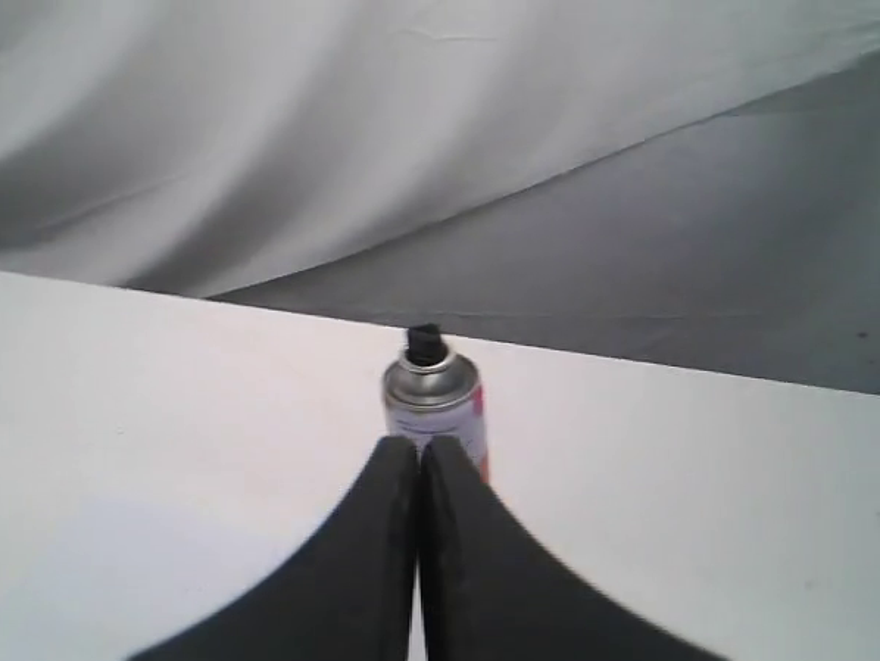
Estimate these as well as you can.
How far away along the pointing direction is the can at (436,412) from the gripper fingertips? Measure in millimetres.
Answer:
around 251 mm
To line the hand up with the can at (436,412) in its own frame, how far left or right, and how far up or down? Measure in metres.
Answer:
right 0.017 m / down 0.108 m
